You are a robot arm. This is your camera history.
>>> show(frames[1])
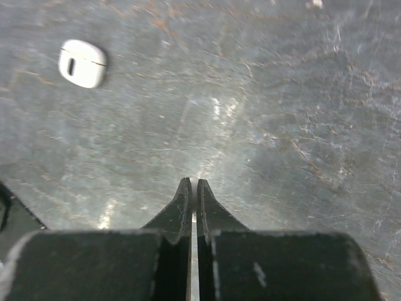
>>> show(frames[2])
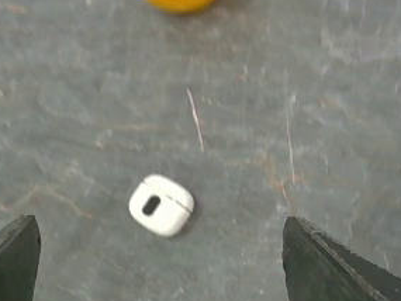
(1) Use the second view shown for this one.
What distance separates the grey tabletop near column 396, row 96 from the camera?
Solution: Relative to the camera, the grey tabletop near column 396, row 96 sits at a depth of 46 cm.
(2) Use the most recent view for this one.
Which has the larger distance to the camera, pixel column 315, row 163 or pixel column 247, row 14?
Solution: Seen from the camera, of pixel column 315, row 163 and pixel column 247, row 14 the further one is pixel column 247, row 14.
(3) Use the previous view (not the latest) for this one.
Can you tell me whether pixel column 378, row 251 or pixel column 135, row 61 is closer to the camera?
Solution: The nearer to the camera, of pixel column 378, row 251 and pixel column 135, row 61, is pixel column 378, row 251.
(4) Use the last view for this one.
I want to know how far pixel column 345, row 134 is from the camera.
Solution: The camera is separated from pixel column 345, row 134 by 46 cm.
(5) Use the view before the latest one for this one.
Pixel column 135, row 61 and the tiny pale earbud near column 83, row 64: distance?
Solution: The distance of pixel column 135, row 61 from the tiny pale earbud near column 83, row 64 is about 5 cm.
